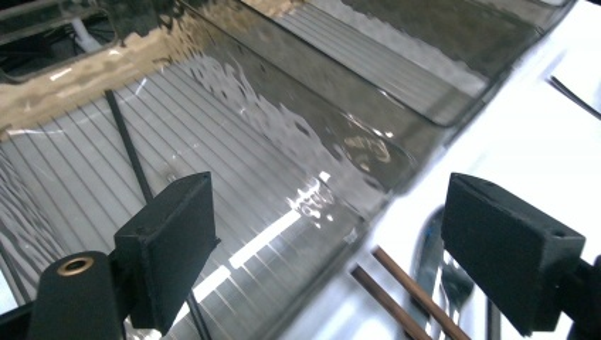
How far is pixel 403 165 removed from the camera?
6.07 inches

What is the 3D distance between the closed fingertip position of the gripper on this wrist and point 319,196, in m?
0.11

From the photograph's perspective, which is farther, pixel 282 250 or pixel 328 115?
pixel 282 250

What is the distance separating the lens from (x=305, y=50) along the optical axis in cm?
20.3

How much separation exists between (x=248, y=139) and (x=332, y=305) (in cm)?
13.6

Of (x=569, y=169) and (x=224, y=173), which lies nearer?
(x=224, y=173)

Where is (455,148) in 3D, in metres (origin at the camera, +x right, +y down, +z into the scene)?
(0.131, -0.018, 0.259)

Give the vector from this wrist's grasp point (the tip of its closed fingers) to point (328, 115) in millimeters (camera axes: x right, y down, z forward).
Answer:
(6, -39, 64)

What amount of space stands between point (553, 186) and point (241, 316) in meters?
0.26

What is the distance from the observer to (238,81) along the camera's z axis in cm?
22.7

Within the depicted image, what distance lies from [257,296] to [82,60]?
232mm

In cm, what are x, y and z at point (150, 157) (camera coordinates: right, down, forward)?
(-11.2, -0.9, 23.0)

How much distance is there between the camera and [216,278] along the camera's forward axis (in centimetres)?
18.5

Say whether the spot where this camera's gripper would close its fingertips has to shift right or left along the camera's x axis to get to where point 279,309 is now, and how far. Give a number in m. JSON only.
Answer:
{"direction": "left", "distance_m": 0.022}

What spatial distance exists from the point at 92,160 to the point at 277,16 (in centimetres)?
25.0

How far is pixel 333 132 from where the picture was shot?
7.18 inches

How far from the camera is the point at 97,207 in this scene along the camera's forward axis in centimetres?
20.5

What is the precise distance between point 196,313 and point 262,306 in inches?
1.47

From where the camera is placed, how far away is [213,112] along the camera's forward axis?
0.26 m

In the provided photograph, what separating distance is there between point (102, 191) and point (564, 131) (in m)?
0.39

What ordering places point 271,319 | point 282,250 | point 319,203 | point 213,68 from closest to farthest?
point 271,319, point 282,250, point 319,203, point 213,68

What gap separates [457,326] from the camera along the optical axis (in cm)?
17.1

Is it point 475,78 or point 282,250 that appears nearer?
point 282,250

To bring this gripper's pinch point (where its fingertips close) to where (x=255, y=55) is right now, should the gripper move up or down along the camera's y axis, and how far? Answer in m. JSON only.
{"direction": "up", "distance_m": 0.080}

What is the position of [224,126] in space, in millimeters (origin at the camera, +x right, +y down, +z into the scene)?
(-62, -35, 251)

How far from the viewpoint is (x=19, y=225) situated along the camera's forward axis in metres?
0.14

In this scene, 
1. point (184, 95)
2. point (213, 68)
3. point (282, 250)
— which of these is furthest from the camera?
point (184, 95)
